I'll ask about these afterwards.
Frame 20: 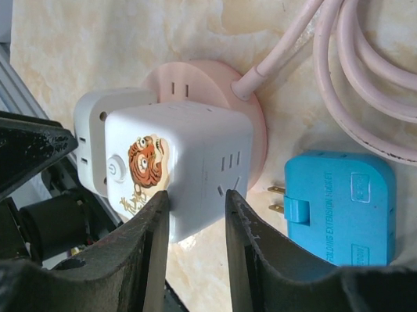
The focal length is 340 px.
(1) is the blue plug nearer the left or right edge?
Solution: right
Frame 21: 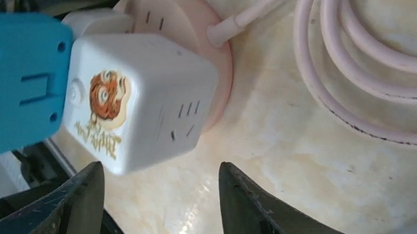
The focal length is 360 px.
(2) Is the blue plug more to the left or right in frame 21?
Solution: left
